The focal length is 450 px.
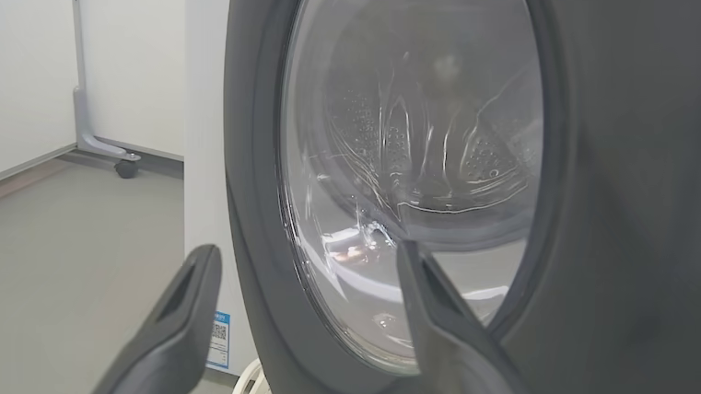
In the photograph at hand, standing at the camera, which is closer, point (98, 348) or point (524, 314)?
point (524, 314)

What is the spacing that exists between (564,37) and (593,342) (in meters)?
0.085

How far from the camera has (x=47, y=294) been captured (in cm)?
75.9

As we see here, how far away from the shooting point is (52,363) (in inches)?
25.19

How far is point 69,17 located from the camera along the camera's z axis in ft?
3.138

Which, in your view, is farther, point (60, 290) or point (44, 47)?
point (44, 47)

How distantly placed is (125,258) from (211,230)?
441mm

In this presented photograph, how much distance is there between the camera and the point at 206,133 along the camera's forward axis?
50.6cm

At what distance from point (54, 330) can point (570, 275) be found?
0.796 metres

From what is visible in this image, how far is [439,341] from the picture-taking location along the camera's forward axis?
87 millimetres

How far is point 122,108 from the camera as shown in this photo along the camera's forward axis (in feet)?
3.379

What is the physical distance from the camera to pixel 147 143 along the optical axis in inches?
41.68

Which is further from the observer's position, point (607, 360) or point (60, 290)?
point (60, 290)

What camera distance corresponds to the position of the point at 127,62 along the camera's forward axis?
97.3cm

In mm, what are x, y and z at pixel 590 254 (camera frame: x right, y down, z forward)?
(69, 17, 142)

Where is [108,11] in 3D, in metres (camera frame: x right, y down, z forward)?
(-0.529, -0.406, 0.928)

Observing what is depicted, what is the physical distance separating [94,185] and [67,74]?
29.1 cm

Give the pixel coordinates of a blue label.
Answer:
(217, 333)
